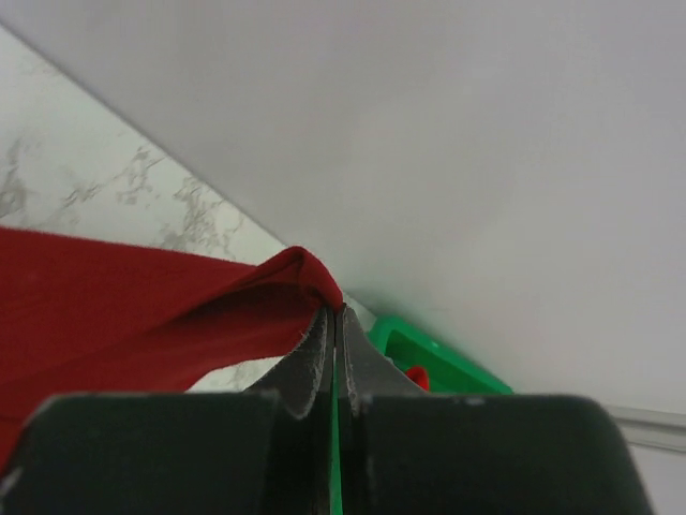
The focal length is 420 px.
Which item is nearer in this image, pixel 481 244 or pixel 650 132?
pixel 650 132

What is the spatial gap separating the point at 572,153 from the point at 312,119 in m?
0.128

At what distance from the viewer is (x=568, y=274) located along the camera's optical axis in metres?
0.261

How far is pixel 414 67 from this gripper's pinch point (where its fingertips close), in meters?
0.111

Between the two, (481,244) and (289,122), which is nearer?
(289,122)

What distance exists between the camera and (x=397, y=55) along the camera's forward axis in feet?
0.574

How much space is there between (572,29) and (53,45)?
27.3cm

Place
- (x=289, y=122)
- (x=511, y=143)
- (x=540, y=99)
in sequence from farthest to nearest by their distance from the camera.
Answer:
(x=289, y=122)
(x=511, y=143)
(x=540, y=99)

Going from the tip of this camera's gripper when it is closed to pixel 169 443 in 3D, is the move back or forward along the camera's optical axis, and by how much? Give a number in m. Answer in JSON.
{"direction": "back", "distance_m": 0.117}

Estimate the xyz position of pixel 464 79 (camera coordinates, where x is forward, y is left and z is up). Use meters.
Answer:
(0.174, -0.052, 0.075)

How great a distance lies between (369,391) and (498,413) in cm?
4.6

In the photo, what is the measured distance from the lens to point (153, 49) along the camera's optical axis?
8.63 inches

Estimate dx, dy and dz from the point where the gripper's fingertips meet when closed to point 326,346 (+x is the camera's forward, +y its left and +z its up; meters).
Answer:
(-0.045, 0.002, -0.001)

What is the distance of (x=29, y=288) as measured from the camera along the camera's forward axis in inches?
7.81

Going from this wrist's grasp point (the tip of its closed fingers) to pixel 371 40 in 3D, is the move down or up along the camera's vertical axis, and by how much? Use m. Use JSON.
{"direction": "up", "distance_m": 0.111}

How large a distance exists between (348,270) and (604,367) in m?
0.232

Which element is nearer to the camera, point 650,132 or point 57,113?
point 650,132

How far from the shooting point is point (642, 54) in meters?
0.143

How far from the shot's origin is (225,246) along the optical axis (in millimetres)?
322

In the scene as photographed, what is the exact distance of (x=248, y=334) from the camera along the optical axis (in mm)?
180

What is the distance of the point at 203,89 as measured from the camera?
0.232 meters

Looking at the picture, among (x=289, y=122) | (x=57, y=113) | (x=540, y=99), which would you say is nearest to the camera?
(x=540, y=99)

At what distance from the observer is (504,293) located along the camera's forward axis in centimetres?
30.7

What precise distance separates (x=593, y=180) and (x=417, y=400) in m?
0.202

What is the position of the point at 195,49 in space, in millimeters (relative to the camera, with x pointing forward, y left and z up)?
(209, 73, 105)

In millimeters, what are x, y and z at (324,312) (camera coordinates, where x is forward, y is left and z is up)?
(136, 5, -18)

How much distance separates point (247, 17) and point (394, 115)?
79 mm
